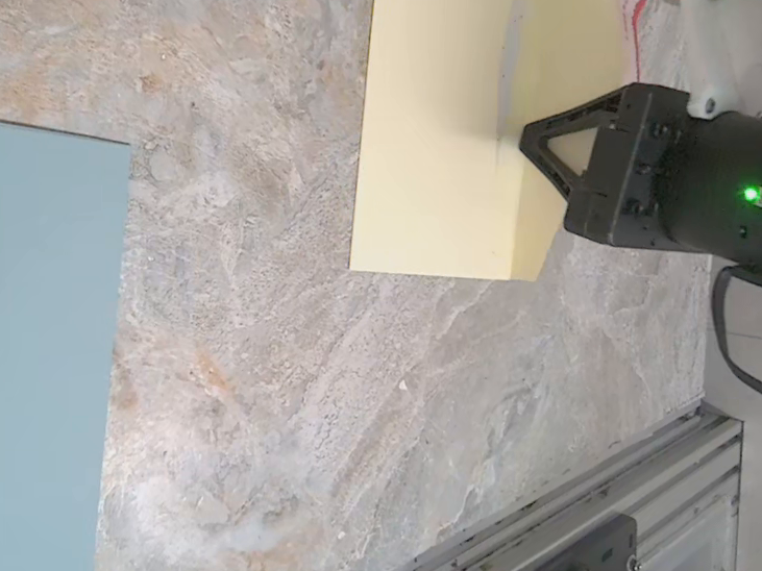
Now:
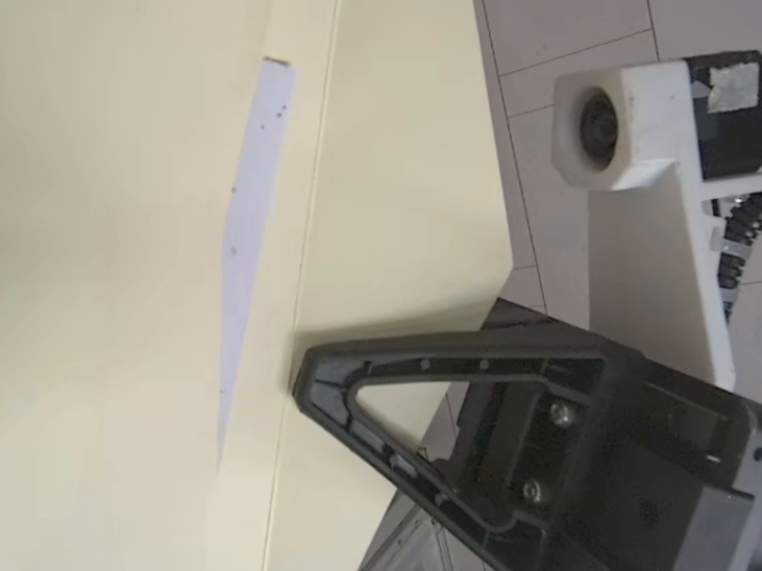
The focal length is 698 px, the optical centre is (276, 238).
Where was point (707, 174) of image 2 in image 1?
moved
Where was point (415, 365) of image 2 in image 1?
moved
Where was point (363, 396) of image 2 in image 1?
moved
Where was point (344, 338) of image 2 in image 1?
moved
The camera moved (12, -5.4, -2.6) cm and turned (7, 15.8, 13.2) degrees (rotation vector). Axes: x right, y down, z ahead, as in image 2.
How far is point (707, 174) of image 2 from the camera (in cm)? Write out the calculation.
Match in image 1: it moved, so can't triangulate
Depth by eye ≈ 19.8 cm
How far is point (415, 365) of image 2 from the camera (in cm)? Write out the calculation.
Match in image 1: it moved, so can't triangulate
Depth by eye ≈ 19.5 cm
